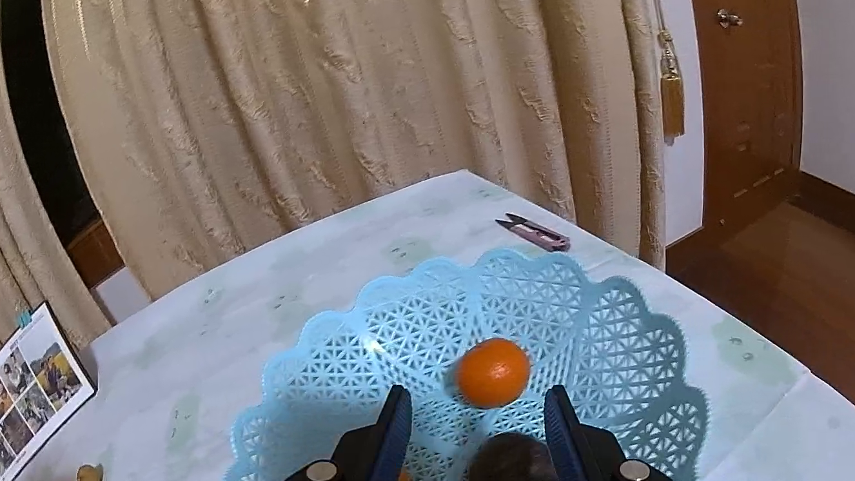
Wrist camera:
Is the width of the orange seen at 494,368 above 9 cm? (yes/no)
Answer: No
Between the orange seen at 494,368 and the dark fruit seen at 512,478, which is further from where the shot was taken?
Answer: orange
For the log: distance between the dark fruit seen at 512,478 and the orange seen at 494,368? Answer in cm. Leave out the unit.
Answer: 6.1
